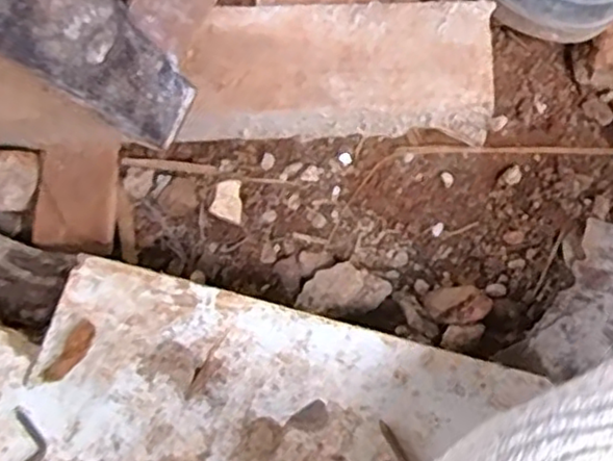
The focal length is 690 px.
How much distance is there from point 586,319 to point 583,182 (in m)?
0.069

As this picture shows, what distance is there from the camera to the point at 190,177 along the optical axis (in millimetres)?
350

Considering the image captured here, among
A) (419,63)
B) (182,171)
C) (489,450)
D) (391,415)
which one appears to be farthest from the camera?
(182,171)

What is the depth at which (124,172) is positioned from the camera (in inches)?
13.87

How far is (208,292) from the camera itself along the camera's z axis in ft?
0.958

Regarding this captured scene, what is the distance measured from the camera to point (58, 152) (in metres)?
0.355

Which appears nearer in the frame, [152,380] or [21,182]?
[152,380]

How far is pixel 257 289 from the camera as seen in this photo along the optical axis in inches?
13.31

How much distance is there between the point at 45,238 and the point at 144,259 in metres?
0.046

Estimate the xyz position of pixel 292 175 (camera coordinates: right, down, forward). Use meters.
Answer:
(-0.007, -0.028, 0.348)

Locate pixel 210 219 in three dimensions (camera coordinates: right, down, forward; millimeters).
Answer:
(-47, -6, 347)

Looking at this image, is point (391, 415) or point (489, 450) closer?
point (489, 450)

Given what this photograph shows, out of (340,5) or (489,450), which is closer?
(489,450)

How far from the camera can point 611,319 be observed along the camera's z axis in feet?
1.005

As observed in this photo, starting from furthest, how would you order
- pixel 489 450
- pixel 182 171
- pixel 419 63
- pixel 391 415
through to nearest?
pixel 182 171, pixel 419 63, pixel 391 415, pixel 489 450

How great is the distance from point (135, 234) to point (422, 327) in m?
0.147

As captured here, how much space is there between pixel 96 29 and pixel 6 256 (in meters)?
0.128

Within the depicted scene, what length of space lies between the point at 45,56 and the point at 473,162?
201 millimetres

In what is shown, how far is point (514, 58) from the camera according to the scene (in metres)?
0.357

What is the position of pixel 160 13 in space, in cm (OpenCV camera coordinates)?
(-5.7, -8.5, 27.7)

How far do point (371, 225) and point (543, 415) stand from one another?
146 millimetres

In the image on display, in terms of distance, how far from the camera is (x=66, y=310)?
294 millimetres

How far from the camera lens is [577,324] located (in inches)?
12.03
